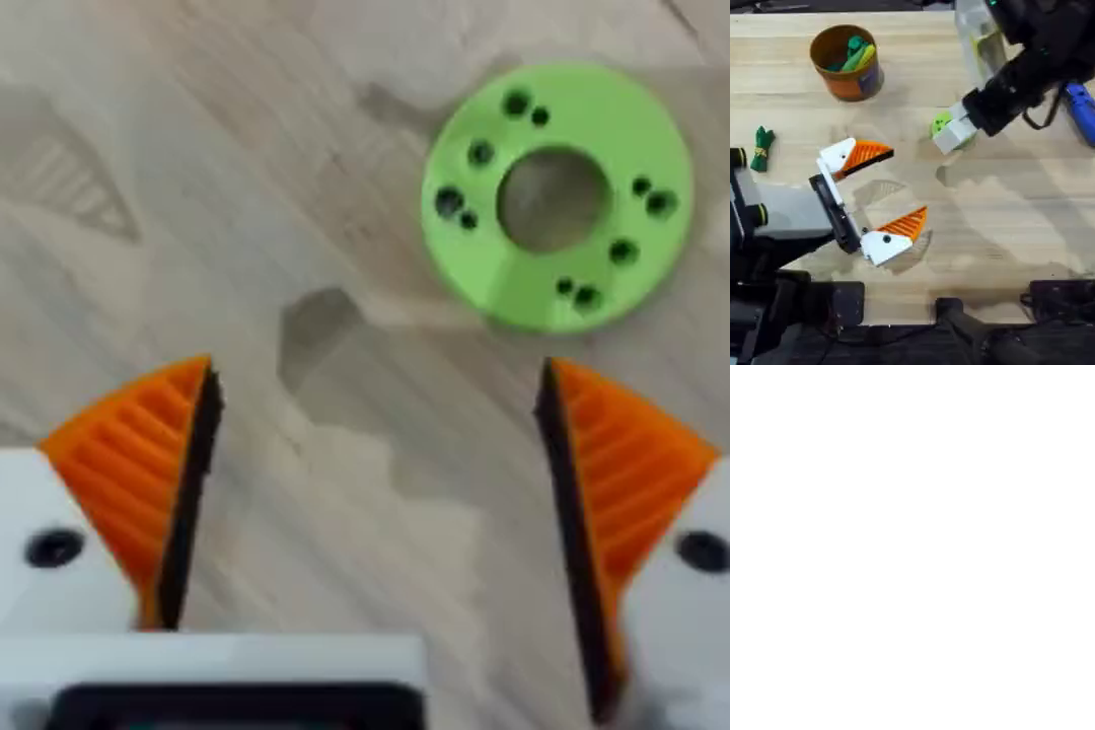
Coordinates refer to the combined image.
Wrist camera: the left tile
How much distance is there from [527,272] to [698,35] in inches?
3.79

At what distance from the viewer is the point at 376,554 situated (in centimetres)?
32.2

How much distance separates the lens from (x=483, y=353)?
0.288m

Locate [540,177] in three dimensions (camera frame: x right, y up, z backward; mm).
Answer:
(63, 67, -264)

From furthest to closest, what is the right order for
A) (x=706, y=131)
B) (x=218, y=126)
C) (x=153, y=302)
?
(x=153, y=302) → (x=218, y=126) → (x=706, y=131)

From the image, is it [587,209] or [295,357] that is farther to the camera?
[295,357]

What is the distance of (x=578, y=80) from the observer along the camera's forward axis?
23.8cm

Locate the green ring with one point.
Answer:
(560, 193)

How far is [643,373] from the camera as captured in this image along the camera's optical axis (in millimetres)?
279

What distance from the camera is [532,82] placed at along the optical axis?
241mm

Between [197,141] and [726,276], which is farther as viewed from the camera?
[197,141]

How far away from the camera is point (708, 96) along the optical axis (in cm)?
25.0

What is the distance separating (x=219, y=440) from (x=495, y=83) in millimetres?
182

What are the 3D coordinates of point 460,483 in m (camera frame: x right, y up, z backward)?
(0.039, -0.049, -0.305)

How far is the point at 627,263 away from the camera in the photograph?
0.252 metres

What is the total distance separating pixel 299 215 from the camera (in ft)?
0.940

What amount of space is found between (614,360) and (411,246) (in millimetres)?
88

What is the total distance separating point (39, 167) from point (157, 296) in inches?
2.78
